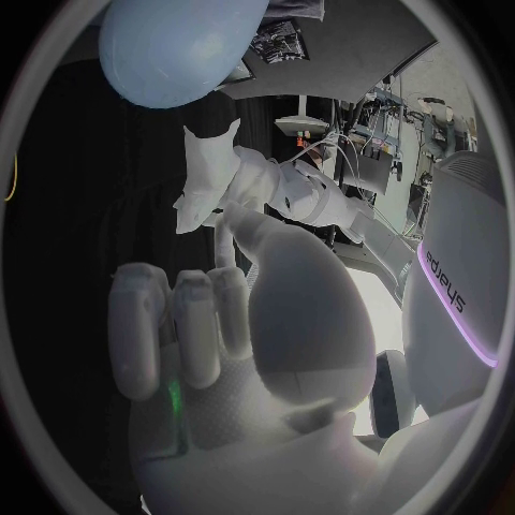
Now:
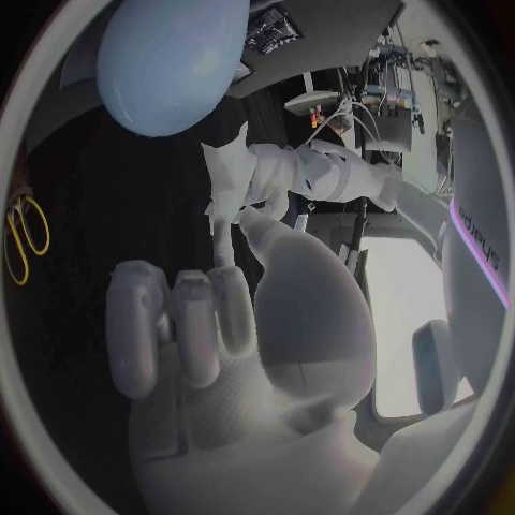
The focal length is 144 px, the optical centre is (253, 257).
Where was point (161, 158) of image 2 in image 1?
[143, 134]
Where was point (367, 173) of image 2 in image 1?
[343, 204]
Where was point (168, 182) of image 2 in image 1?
[145, 162]
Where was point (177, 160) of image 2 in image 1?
[158, 141]
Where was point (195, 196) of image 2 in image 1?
[169, 184]
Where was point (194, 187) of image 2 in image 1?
[170, 174]
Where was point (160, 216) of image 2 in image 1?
[129, 194]
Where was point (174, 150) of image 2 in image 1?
[157, 130]
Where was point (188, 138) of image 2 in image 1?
[174, 123]
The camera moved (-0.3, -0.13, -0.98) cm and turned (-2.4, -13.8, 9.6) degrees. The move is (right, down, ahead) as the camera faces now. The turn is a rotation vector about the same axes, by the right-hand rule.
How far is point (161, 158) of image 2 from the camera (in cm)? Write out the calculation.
Match in image 1: (143, 134)
Lens distortion: too large to triangulate
Depth by eye ≈ 54.5 cm
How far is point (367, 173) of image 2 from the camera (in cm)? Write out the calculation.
Match in image 1: (343, 204)
Lens distortion: too large to triangulate
Depth by eye ≈ 26.2 cm
